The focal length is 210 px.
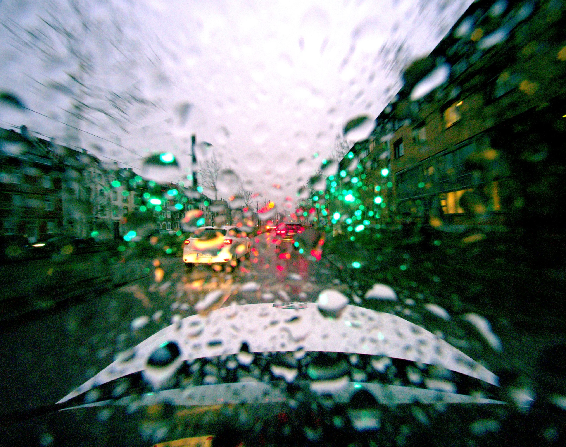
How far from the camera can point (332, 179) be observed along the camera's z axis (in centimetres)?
1507

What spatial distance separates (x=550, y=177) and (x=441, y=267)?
14.9 m

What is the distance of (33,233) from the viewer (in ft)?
103

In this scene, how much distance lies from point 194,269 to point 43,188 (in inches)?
1723

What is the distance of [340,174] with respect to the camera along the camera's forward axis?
16.9m

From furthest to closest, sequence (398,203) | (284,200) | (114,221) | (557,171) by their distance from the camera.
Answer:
(114,221)
(398,203)
(557,171)
(284,200)

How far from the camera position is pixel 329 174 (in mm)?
15113

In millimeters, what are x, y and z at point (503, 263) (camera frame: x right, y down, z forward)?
(6006, 1124, 5888)

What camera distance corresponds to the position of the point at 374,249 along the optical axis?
10064mm

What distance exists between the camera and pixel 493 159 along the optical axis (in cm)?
1329

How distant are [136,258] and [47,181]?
38.4 metres

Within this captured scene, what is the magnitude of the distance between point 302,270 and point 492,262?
24.4 ft

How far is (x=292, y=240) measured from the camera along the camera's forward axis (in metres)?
11.6

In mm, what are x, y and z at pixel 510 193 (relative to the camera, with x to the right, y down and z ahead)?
(13873, -1732, 13138)

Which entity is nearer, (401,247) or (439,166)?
(401,247)

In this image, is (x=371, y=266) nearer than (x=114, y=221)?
Yes

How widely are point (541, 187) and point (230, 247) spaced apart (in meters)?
19.0

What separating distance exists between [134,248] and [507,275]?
2082 cm

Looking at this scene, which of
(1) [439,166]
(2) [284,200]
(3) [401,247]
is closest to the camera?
(3) [401,247]

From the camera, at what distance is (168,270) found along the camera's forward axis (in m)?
6.46

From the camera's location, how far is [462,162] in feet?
58.7

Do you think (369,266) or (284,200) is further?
(284,200)

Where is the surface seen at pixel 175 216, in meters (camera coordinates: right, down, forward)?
(-36.93, -1.75, 69.92)
